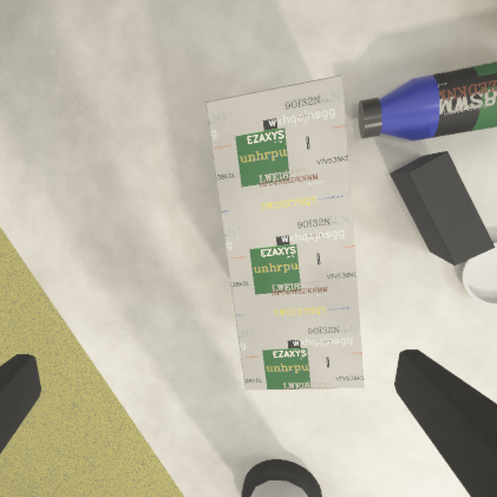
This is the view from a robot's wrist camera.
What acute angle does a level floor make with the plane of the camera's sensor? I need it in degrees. 13°.
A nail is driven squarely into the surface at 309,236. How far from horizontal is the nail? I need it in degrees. 90°.
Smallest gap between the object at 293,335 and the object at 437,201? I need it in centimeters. 5 cm.
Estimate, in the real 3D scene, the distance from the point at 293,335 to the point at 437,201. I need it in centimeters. 15 cm.
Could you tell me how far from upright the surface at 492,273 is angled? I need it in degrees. 90°.
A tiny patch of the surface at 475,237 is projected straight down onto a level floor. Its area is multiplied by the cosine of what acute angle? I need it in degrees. 0°.
